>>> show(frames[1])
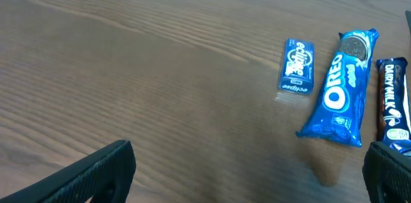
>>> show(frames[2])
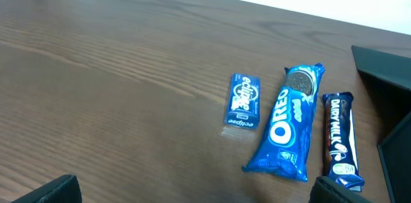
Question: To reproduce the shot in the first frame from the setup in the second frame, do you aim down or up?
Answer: Down.

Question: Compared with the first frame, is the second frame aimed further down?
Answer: No.

